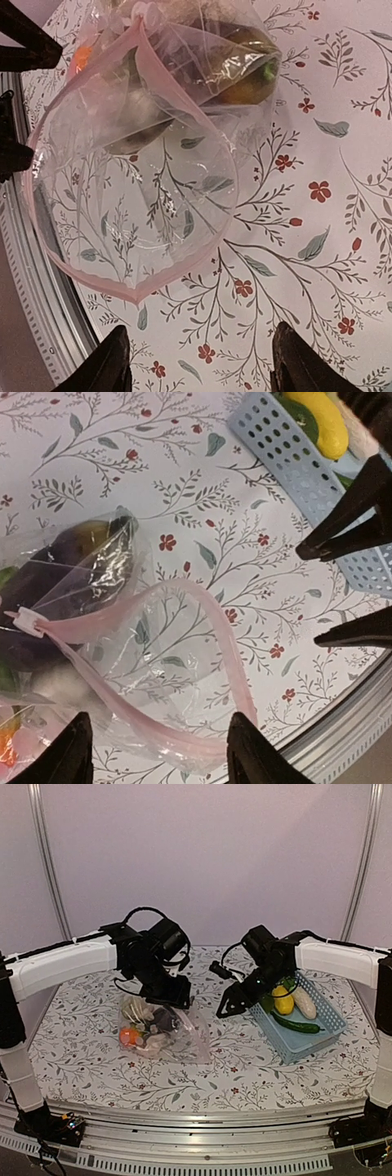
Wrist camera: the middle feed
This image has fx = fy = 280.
Q1. Camera frame question: should the TCP go up or down to point at the dark purple eggplant at (41,597)? Answer in JSON.
A1. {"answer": "up"}

Q2. How far past the fingertips, in the pointing direction, is the dark purple eggplant at (41,597)? Answer in millimeters. Answer in JSON.
A2. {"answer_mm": 57}

Q3. For the dark purple eggplant at (41,597), what's the left/right correction for the gripper? Answer in millimeters. Answer in JSON. Positive means right.
A3. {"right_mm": -62}

